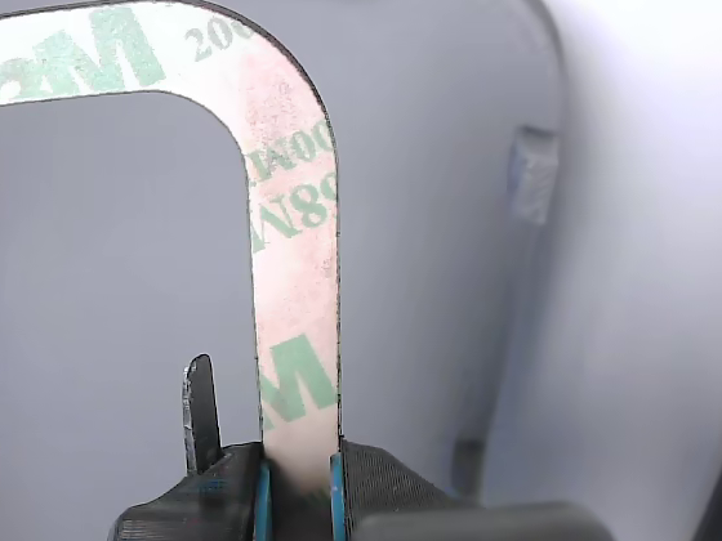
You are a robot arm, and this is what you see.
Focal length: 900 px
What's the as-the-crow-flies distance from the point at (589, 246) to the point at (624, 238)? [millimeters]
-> 10 millimeters
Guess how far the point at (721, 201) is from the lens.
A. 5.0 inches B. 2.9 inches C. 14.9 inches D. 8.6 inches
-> D. 8.6 inches
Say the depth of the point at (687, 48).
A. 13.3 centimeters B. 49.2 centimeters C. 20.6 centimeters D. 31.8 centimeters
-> C. 20.6 centimeters
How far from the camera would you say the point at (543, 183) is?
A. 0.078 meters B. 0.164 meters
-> B. 0.164 meters
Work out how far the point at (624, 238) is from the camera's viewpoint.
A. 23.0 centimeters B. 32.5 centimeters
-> A. 23.0 centimeters
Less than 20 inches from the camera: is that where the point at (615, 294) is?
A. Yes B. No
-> A. Yes
